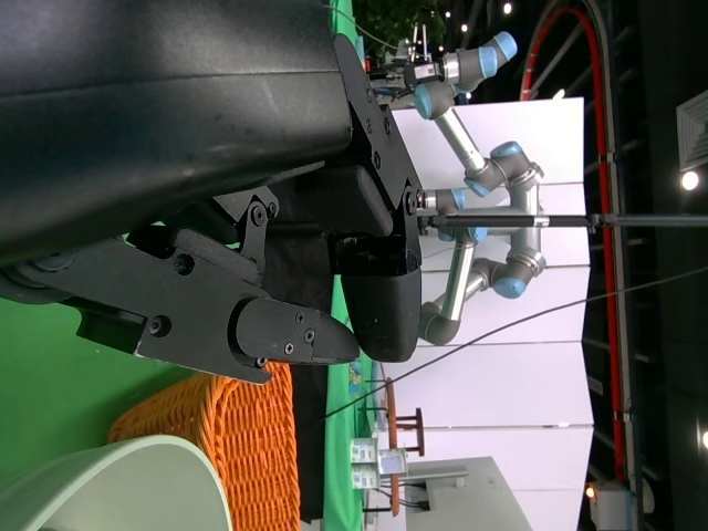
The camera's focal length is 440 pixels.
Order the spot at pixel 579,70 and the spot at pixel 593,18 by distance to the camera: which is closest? spot at pixel 593,18
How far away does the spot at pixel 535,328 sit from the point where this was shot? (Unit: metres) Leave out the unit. 2.15
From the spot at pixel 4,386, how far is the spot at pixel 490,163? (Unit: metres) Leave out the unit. 1.73
